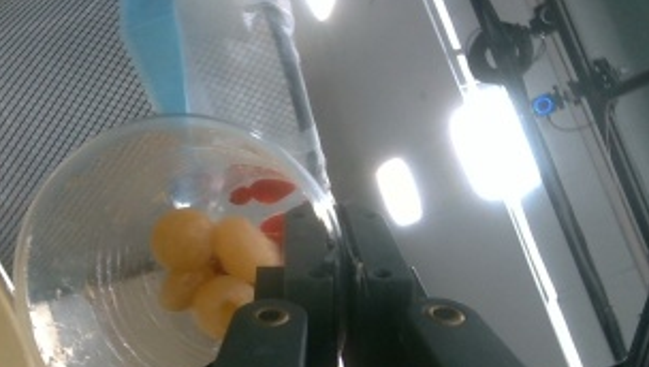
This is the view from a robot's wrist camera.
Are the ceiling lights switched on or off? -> The ceiling lights are switched on.
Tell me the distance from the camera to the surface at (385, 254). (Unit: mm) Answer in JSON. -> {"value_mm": 84}
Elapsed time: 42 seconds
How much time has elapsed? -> 42 seconds
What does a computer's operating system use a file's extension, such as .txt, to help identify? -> It helps identify the file's type and which program should open it.
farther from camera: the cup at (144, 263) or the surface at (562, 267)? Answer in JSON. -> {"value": "surface at (562, 267)"}
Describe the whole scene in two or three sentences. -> Dark gripper jaws are at the rim of a clear, round container with several yellow-orange rounded items and some red shapes showing in it. Behind it are a fine mesh-patterned surface and a strip of light blue. Bright lights shine on a grey ceiling, and dark bars run along the right side.
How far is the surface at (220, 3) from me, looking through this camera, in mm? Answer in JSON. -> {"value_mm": 202}
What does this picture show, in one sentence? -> It shows a robot gripper at the edge of a see-through container with yellow-orange rounded items in it, under bright overhead lights.
